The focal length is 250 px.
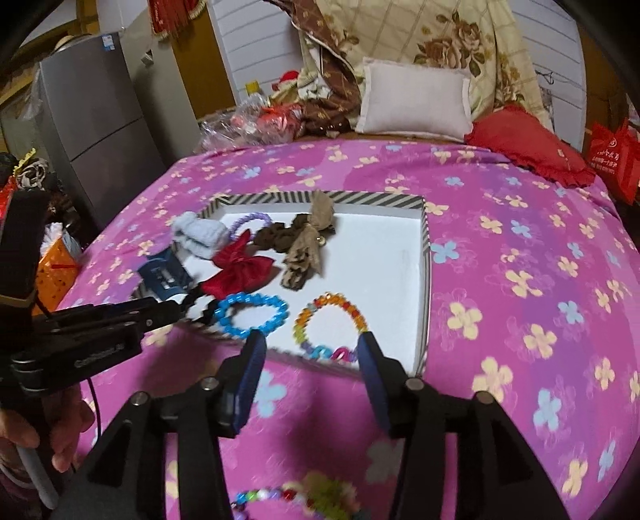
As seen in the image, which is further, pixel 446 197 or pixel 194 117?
pixel 194 117

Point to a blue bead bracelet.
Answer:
(280, 305)

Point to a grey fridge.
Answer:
(96, 124)

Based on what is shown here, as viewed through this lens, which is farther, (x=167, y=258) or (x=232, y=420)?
(x=167, y=258)

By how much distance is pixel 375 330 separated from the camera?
20.5 cm

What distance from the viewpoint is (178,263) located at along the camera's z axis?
10.55 inches

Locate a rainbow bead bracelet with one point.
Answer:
(351, 312)

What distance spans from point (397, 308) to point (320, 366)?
9.4 cm

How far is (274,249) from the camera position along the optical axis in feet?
0.99

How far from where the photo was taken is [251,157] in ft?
2.14

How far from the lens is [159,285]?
0.27m

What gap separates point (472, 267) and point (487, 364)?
0.376 feet

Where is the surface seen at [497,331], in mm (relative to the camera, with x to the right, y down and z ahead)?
(173, 52, 171)

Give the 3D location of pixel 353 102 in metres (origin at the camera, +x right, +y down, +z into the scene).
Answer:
(0.160, -0.613, 0.710)

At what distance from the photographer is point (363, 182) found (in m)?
0.38

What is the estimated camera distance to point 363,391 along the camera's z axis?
6.74 inches

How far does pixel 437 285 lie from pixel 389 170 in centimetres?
25.2

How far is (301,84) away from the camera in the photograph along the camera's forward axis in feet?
2.50

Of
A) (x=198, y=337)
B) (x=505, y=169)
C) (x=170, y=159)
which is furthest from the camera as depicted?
(x=170, y=159)

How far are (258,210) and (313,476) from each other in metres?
0.36

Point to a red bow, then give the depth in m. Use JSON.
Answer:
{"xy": [240, 268], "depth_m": 0.267}
